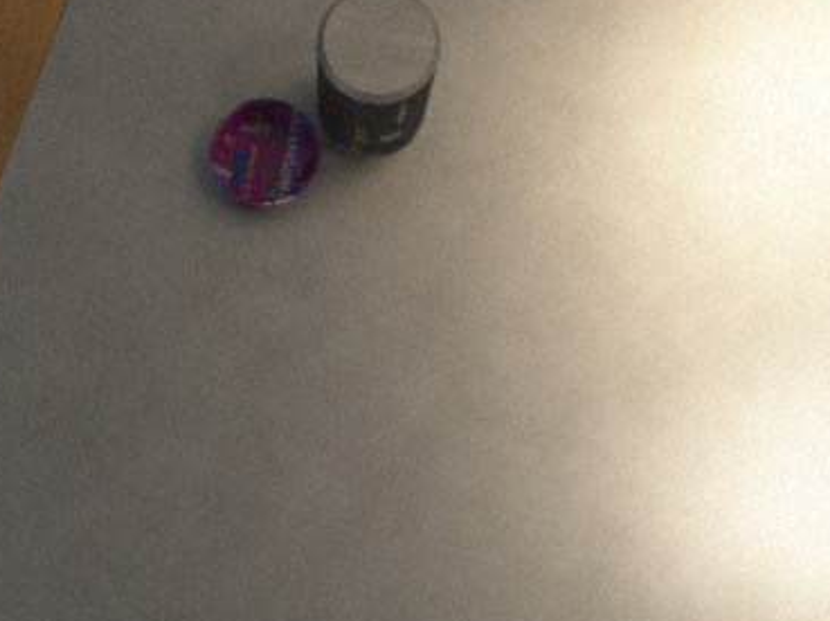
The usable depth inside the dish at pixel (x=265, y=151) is 0.8 in.
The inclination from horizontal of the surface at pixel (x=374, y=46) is 0°.
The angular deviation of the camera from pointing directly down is 11°.
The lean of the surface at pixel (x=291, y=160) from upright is 89°.
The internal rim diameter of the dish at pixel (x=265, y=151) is 2.8 in.
